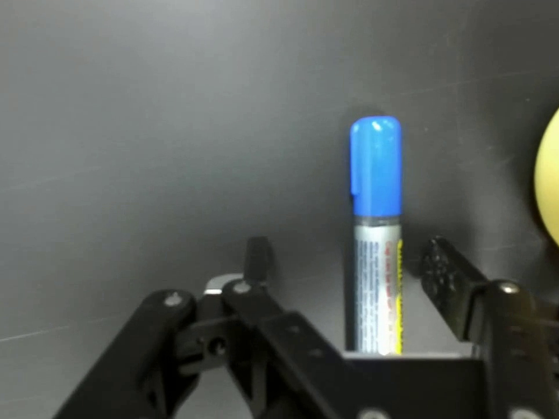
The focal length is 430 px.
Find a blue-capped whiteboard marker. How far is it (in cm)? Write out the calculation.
Position in the image: (377, 130)
Edges: (354, 235), (400, 235)
Apparent size = 400 - 354 = 46 px
Physical size ≈ 1.7 cm
Distance = focal length * physical size / apparent size = 430 * 1.7 / 46 = 15.9 cm
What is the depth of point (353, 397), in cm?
7.4
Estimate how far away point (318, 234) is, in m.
0.172
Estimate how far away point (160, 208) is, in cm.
17.0
